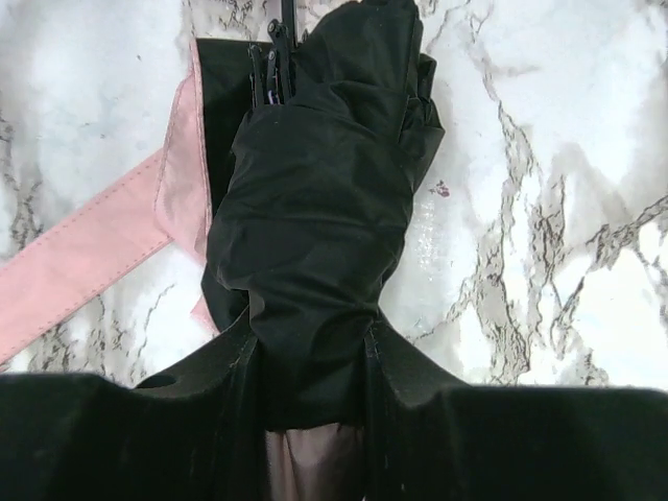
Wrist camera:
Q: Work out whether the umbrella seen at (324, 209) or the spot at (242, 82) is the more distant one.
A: spot at (242, 82)
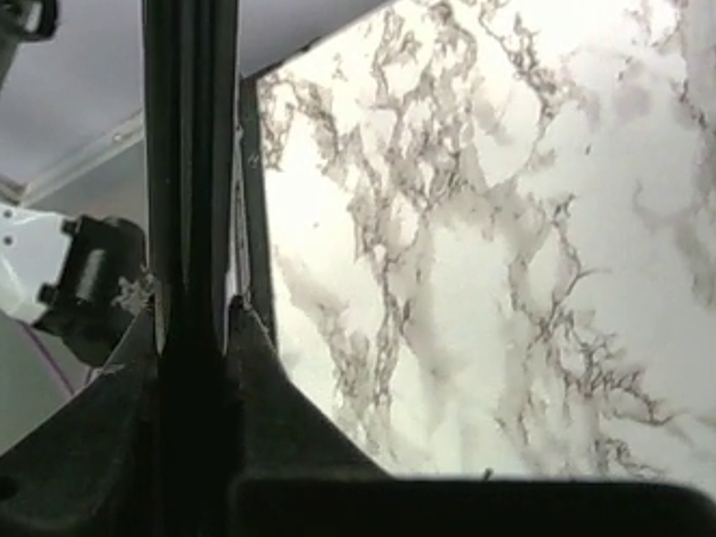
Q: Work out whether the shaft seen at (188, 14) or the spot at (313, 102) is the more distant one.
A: spot at (313, 102)
